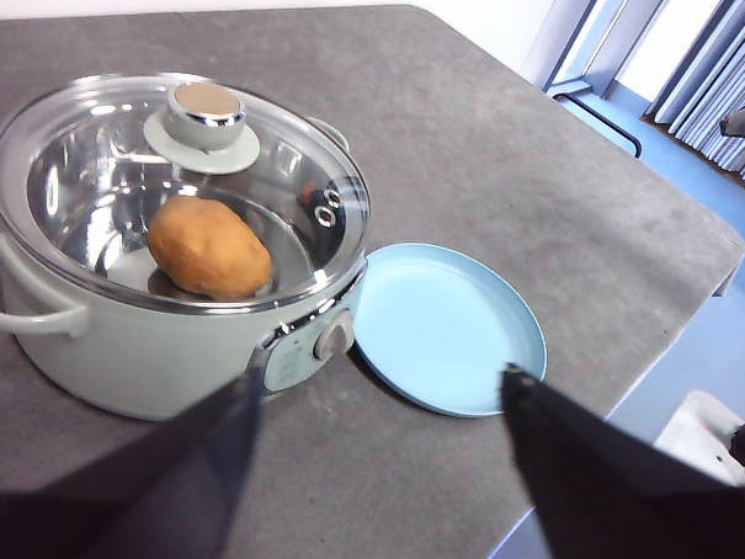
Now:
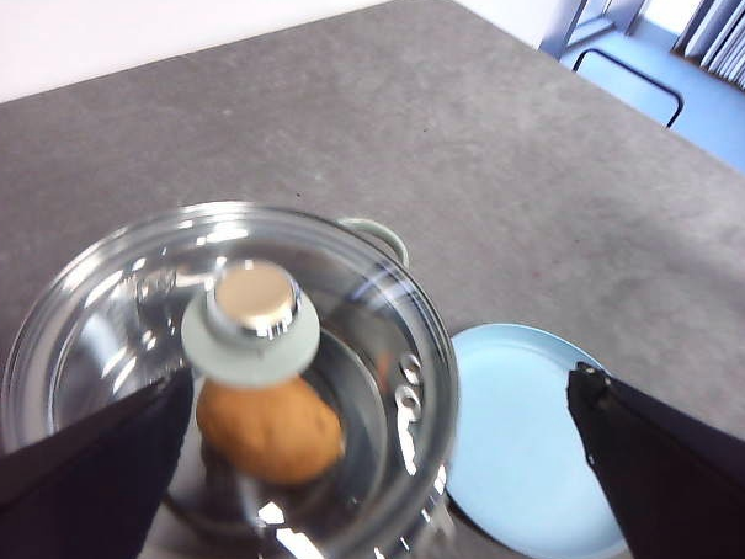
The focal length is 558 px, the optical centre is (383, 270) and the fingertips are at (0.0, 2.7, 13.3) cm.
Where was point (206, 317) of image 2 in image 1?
[165, 116]
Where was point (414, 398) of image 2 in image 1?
[330, 213]
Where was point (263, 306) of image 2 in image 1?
[214, 110]
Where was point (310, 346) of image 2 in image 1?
[247, 160]
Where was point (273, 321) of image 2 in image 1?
[220, 118]
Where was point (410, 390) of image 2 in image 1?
[327, 209]
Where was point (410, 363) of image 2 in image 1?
[329, 195]
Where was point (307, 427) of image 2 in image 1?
[240, 247]
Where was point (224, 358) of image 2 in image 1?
[176, 147]
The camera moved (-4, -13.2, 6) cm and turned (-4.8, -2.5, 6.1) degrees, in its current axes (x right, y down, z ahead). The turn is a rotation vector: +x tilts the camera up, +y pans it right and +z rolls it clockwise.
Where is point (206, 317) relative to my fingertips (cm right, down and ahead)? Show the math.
Same point in image 1: (165, 116)
Lens distortion: small
With the camera's turn undone = (165, 116) rotated by (4.8, 2.5, -6.1) degrees = (170, 91)
Parallax in y = 91 - 317 = -226 px
Pixels from centre = 91 - 270 = -179 px
Depth = (focal length * move down - pixels from centre * move ahead) / parallax = (558 * (-13.2) - (-179) * 6) / (-226) = (-7365.6 - (-1074)) / (-226) = -6291.6 / (-226) = 27.8 cm
Right of the camera = (x - centre x) * depth / focal length = (206 - 383) * 27.8 / 558 = -8.8 cm
Down from the camera = (y - centre y) * depth / focal length = (317 - 270) * 27.8 / 558 = 2.3 cm
Offset = (right, down, depth) - fingertips = (-8.8, 2.3, 27.8) - (0.0, 2.7, 13.3) = (-8.8, -0.4, 14.5) cm
Between the fingers? no
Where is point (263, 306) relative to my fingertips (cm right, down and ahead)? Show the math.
Same point in image 1: (214, 110)
Lens distortion: small
With the camera's turn undone = (214, 110) rotated by (4.8, 2.5, -6.1) degrees = (217, 79)
Parallax in y = 79 - 306 = -227 px
Pixels from centre = 79 - 270 = -191 px
Depth = (focal length * move down - pixels from centre * move ahead) / parallax = (558 * (-13.2) - (-191) * 6) / (-227) = (-7365.6 - (-1146)) / (-227) = -6219.6 / (-227) = 27.4 cm
Right of the camera = (x - centre x) * depth / focal length = (263 - 383) * 27.4 / 558 = -5.9 cm
Down from the camera = (y - centre y) * depth / focal length = (306 - 270) * 27.4 / 558 = 1.8 cm
Offset = (right, down, depth) - fingertips = (-5.9, 1.8, 27.4) - (0.0, 2.7, 13.3) = (-5.9, -0.9, 14.1) cm
Between the fingers? no
